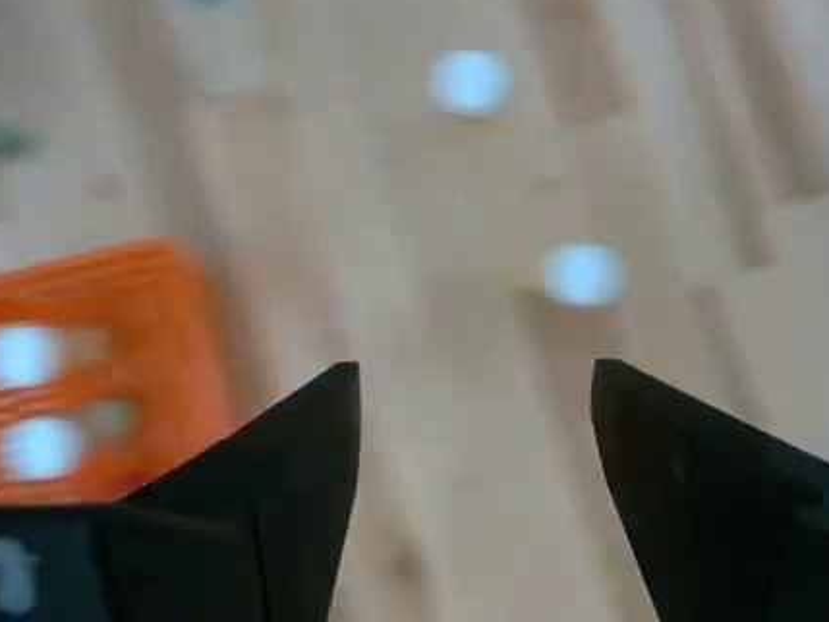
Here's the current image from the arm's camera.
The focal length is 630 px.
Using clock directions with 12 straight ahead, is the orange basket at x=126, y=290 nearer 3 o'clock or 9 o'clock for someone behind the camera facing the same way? 9 o'clock
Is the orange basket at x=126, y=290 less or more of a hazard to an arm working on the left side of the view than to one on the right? more
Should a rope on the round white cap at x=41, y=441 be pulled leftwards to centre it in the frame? no
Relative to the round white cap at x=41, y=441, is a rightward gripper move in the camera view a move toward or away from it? away from
